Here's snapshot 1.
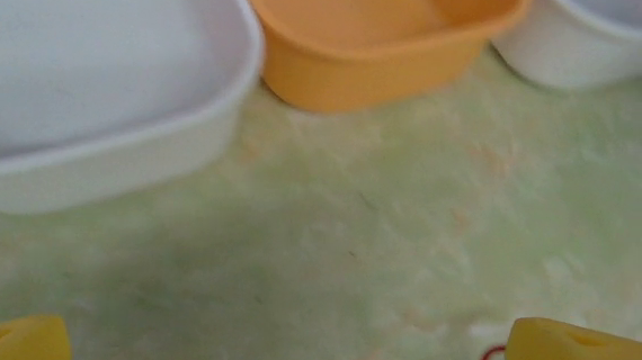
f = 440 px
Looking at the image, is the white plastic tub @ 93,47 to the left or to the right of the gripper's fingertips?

left

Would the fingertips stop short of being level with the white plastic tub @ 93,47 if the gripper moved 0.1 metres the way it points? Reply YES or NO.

YES

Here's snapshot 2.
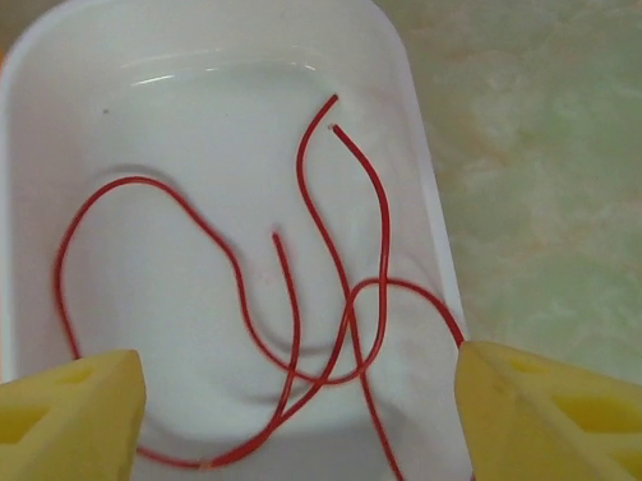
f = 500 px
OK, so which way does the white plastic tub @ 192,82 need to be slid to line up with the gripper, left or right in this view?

right

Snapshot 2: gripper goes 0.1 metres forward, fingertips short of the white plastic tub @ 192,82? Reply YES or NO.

YES

